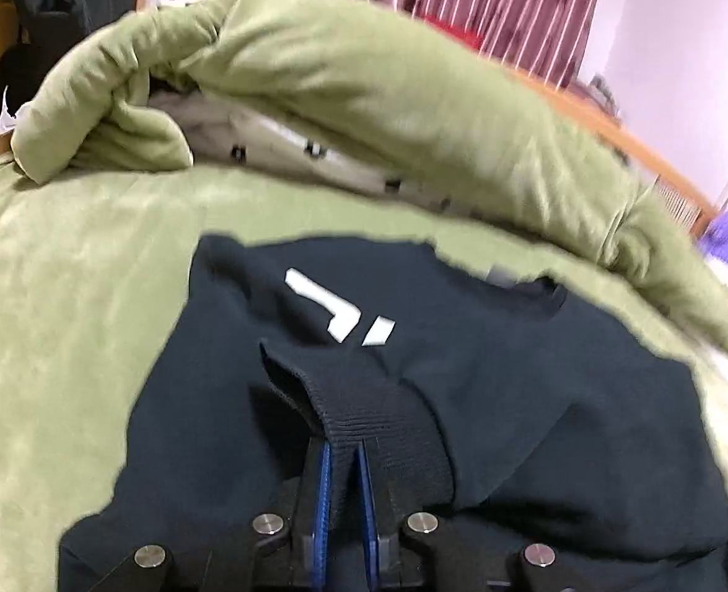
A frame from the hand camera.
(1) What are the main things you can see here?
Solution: Dark sweatshirt, green bedding, gripper jaws, curtain
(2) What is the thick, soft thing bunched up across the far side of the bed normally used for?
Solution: It is normally used to keep someone warm while they sleep.
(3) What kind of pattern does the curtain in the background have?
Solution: Stripes
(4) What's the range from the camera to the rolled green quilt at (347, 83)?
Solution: around 371 mm
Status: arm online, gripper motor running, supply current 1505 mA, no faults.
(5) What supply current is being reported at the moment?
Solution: 1505 mA
